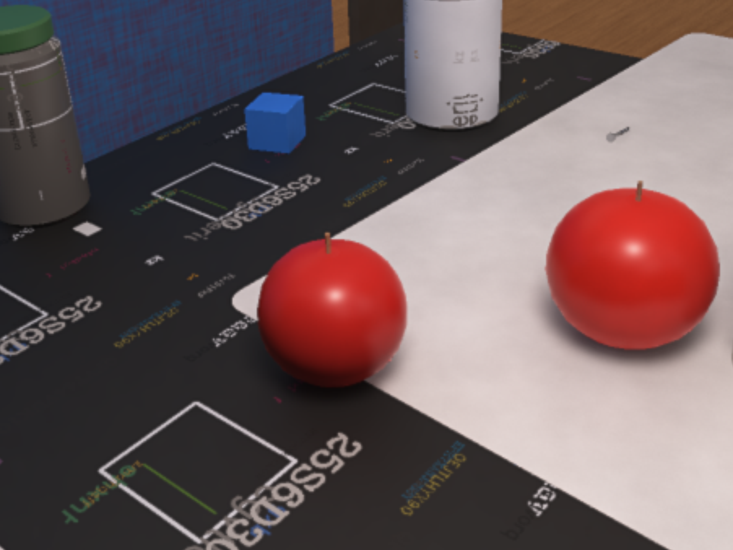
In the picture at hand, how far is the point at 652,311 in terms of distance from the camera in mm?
454

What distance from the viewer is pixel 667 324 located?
0.459 m

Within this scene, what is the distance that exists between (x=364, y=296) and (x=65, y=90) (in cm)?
28.2

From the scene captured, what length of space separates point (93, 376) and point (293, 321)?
0.123m

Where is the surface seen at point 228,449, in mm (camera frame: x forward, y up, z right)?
(442, -81, -64)

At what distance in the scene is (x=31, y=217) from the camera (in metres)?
0.615

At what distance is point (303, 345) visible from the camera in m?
0.440

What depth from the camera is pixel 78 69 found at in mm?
831

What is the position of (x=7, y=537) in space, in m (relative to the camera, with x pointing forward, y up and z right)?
(0.401, -0.110, -0.151)

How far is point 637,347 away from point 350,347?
0.147 m

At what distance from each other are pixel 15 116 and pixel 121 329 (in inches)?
6.36

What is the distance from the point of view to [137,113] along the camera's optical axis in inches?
35.45

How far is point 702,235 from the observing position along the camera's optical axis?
462mm

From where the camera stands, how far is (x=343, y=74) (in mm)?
850
